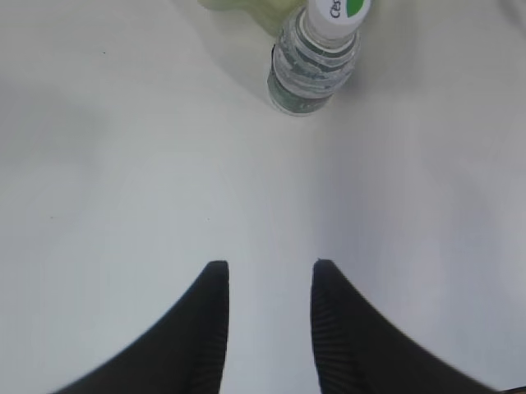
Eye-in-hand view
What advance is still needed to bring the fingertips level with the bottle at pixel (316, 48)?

16.6 cm

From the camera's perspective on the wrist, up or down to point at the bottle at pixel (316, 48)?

Up

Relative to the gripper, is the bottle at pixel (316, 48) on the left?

No

